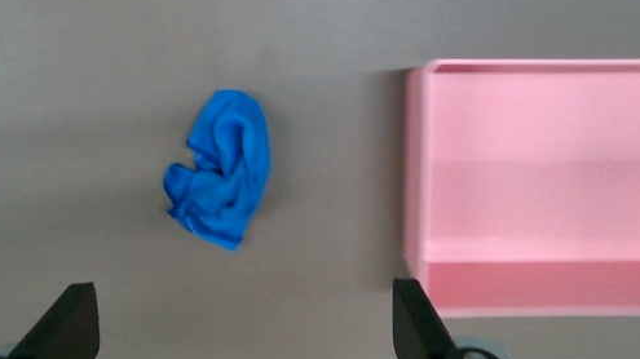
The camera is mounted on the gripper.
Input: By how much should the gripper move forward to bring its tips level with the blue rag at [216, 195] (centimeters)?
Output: About 33.0 centimeters
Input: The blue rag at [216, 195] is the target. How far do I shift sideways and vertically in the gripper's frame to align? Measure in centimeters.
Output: Left: 4.8 centimeters / down: 6.6 centimeters
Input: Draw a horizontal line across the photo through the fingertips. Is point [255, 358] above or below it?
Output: Below
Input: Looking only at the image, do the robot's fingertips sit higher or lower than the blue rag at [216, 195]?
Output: Lower
